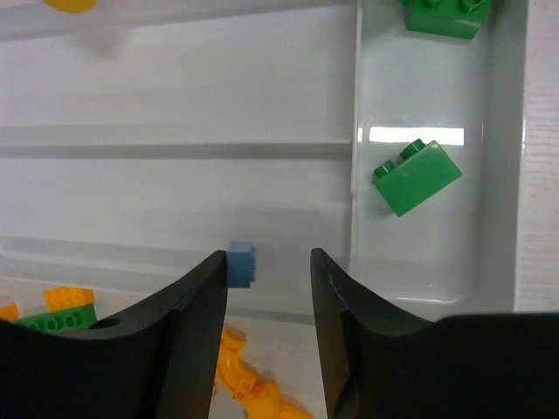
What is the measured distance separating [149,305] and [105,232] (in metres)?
0.16

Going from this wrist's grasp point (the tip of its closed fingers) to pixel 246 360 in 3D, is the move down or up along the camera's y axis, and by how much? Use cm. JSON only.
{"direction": "down", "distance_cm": 7.1}

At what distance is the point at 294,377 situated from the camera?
0.20 metres

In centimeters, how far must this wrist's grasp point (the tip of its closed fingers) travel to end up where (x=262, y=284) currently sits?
5.7

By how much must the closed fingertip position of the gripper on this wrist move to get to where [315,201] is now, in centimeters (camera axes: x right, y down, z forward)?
(2.4, -2.5, 4.0)

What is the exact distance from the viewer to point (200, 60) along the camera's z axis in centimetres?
20.1

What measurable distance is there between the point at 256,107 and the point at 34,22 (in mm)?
165

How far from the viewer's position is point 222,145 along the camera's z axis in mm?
200

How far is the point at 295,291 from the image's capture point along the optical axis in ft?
0.65

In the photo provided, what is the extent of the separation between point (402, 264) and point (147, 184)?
0.16 m

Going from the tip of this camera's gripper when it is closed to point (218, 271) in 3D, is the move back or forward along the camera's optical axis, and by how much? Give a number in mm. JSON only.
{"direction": "back", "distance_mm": 28}

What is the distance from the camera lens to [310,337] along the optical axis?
7.86 inches

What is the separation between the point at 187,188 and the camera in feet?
0.69

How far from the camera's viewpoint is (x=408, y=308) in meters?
0.18

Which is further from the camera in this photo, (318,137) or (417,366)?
(318,137)

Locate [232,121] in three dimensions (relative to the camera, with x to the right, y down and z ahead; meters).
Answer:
(-0.028, -0.052, 0.199)

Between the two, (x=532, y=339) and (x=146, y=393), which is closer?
(x=532, y=339)

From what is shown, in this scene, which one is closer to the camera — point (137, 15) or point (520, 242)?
point (520, 242)

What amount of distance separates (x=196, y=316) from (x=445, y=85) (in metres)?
0.16

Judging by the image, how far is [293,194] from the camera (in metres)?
0.19

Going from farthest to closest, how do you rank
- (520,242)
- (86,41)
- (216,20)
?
1. (86,41)
2. (216,20)
3. (520,242)

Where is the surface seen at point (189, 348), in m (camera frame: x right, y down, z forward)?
(-0.022, 0.033, 0.083)

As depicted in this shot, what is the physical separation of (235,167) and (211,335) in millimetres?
112

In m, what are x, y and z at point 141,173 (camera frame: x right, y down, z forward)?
(-0.087, -0.024, 0.216)

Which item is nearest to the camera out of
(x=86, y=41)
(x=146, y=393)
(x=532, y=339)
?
(x=532, y=339)

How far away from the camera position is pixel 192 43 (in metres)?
0.20

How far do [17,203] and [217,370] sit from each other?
7.26 inches
